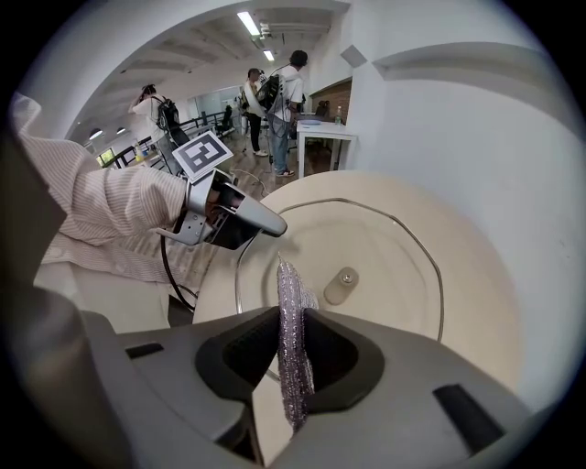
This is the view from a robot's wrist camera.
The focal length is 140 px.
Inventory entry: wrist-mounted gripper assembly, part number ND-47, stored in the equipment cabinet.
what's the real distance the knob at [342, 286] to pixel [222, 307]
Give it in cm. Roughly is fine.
20 cm
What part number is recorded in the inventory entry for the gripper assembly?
ND-47
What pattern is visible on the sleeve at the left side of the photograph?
The sleeve has a pattern of fine stripes.
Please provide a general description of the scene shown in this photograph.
The photograph shows an indoor space with white walls, seen through a wide-angle lens above a pale round surface. A gripper in the foreground holds a slender, glittery object, and another gripper-like device is visible near a sleeved arm on the left. Several people are standing in the background, near a white table.
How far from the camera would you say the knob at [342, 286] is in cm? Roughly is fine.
21 cm
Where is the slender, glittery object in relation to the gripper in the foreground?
It is held between the two dark fingers of the gripper.
